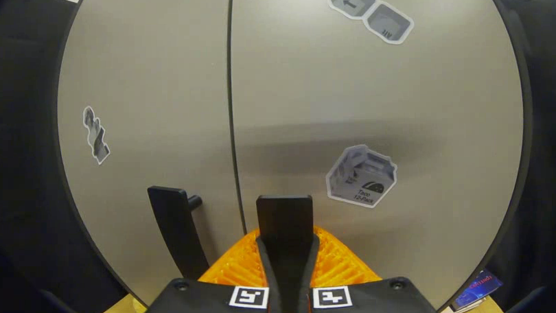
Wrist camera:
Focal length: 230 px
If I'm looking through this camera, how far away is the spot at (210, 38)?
roughly 13 cm

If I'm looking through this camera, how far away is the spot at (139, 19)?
roughly 13 cm

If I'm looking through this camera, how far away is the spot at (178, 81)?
roughly 14 cm

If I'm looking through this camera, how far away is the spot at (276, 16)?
roughly 12 cm

